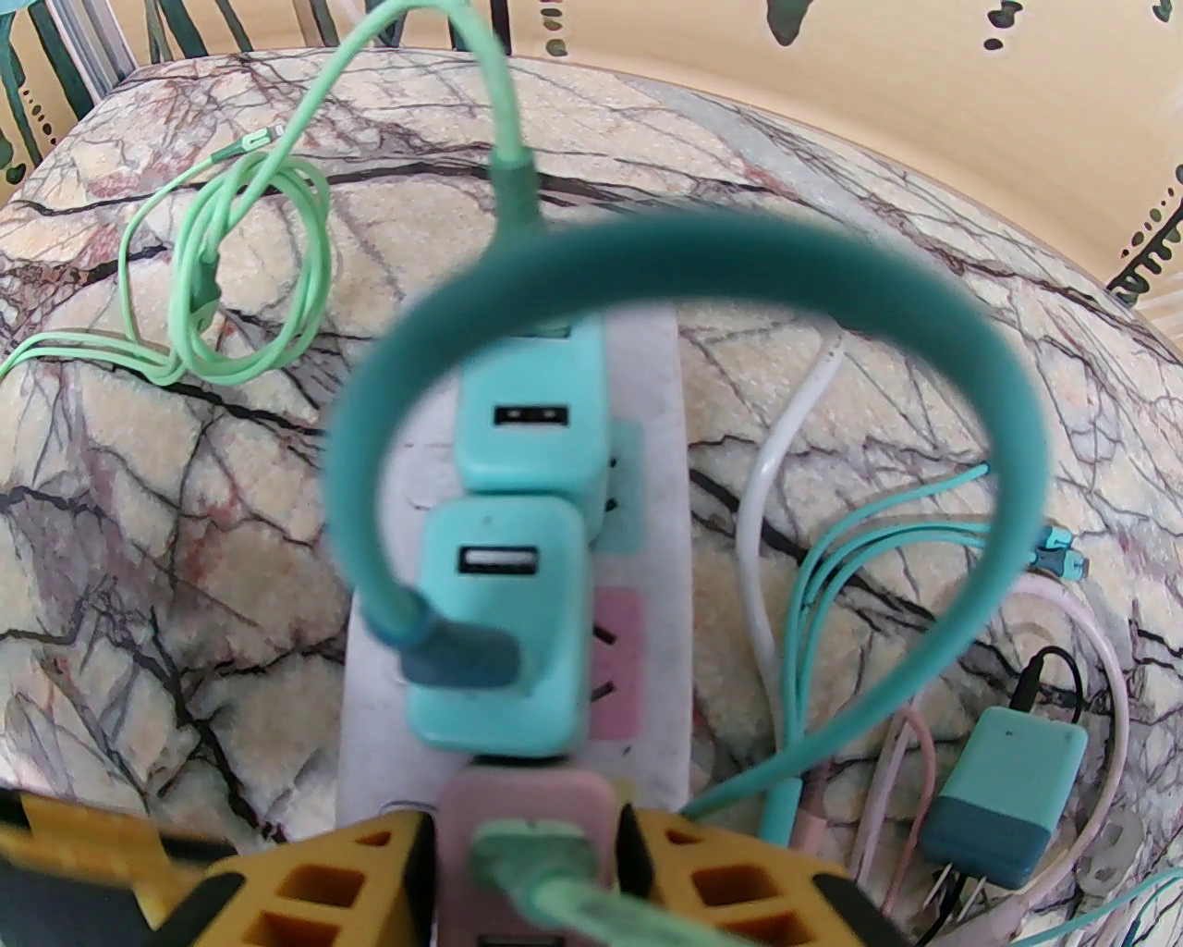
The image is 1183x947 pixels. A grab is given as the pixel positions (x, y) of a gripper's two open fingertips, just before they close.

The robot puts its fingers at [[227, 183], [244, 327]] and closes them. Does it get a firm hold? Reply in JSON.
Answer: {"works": true}

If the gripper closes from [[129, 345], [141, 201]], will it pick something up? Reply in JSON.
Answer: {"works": false, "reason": "misses"}

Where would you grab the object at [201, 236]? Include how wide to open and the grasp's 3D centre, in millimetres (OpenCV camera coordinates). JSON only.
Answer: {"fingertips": [[150, 277], [342, 180]], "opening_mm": 63, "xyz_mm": [-83, -72, 151]}

